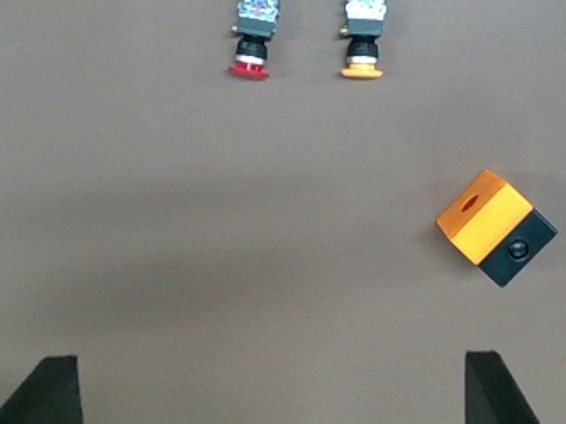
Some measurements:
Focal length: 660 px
<question>How far should I advance the hand so its fingertips are level with the box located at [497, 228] (centimeters)? Number only.</question>
<answer>39.8</answer>
<question>how far sideways is the box from the tool tip
I need it in centimeters. Number only. Count right as positive.</question>
<answer>17.2</answer>
